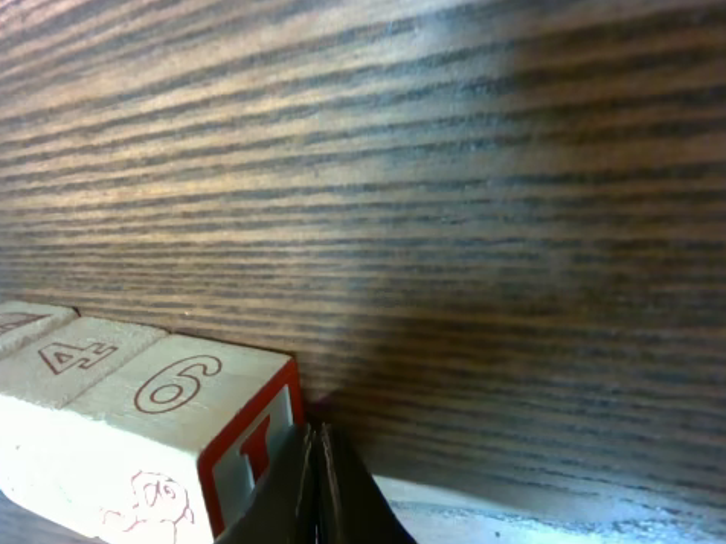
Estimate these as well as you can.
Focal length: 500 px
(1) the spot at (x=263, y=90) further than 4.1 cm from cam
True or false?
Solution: True.
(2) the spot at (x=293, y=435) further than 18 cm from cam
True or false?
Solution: False.
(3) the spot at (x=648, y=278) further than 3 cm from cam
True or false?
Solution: True.
